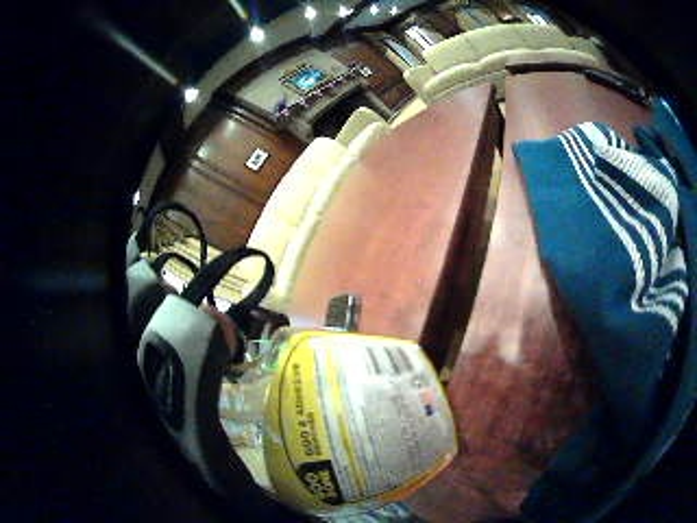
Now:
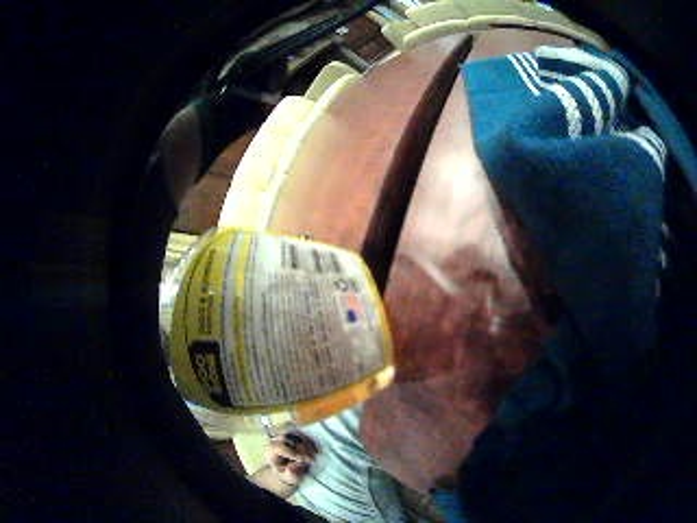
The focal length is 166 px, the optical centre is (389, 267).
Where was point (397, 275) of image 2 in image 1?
[462, 364]
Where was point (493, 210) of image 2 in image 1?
[554, 316]
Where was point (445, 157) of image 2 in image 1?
[510, 252]
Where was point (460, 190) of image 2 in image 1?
[526, 292]
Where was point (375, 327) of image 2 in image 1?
[444, 415]
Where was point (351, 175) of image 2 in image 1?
[403, 243]
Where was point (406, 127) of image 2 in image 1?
[461, 202]
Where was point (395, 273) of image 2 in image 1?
[460, 362]
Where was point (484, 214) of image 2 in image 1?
[546, 319]
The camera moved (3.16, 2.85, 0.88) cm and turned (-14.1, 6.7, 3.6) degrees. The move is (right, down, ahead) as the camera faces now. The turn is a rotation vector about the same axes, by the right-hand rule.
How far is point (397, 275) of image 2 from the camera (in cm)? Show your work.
In image 1: (462, 364)
Lens distortion: too large to triangulate
Estimated depth ~ 9.3 cm
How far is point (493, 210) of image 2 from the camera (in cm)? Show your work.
In image 1: (554, 316)
Lens distortion: too large to triangulate
Estimated depth ~ 6.1 cm
